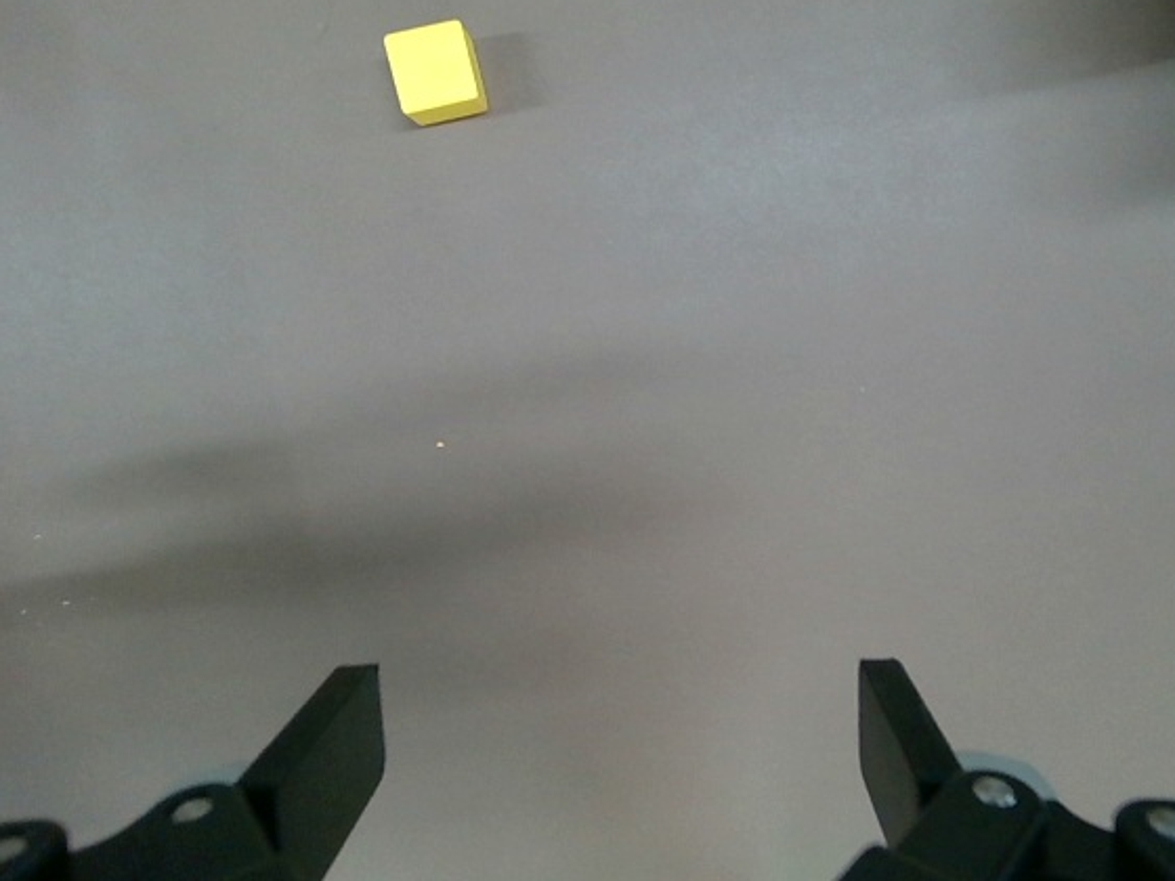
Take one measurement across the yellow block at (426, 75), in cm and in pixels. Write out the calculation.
Actual span ≈ 5.1 cm
Opposite edges: (396, 83), (475, 63)
Span in the image = √((475 − 396)² + (83 − 63)²) = 81 px
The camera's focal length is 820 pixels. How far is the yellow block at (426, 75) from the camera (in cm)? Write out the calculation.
Depth = focal length × actual span / span in the image = 820 × 5.1 / 81 = 51.6 cm
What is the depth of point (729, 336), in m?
0.576
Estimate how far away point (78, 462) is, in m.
0.587
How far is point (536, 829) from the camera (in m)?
0.623
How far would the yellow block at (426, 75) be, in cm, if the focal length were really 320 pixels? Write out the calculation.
Depth = focal length × actual span / span in the image = 320 × 5.1 / 81 = 20.1 cm
